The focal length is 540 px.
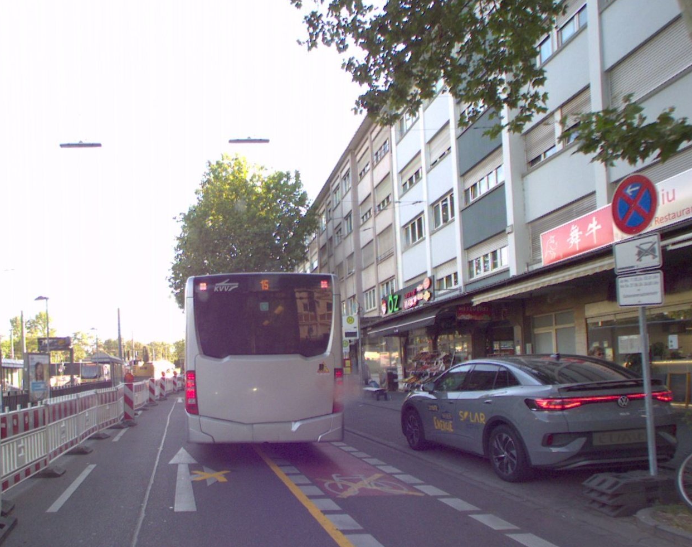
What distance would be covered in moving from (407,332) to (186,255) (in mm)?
23825

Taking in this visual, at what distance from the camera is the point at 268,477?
7383 millimetres

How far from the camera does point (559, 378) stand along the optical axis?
719 centimetres

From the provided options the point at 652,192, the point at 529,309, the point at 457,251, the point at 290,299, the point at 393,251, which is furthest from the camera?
the point at 393,251

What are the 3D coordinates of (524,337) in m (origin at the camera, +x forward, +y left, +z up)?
(19.03, -5.40, -2.12)

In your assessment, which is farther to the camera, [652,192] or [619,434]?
[619,434]

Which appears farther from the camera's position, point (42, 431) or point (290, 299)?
point (290, 299)

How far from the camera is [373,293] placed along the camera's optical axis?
3524 cm

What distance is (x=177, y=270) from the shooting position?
41.2 metres

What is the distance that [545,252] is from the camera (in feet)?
48.6

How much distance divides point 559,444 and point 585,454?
26 centimetres

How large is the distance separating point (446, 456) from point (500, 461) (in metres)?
1.72

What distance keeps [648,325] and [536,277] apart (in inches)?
170

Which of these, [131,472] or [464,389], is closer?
[131,472]

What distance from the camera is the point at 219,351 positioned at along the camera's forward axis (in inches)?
315

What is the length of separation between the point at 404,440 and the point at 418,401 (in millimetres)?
1568

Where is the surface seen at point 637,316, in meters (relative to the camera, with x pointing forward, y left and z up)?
(16.98, -7.52, -1.33)

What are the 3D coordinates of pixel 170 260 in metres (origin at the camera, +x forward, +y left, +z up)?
(44.17, 14.82, 1.30)

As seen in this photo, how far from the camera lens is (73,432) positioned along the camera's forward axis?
28.4ft

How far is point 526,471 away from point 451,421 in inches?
65.7

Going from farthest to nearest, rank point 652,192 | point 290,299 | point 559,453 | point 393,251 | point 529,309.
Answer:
point 393,251 → point 529,309 → point 290,299 → point 559,453 → point 652,192

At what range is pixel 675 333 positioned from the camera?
13877 millimetres

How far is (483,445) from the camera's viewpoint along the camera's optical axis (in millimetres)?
7919
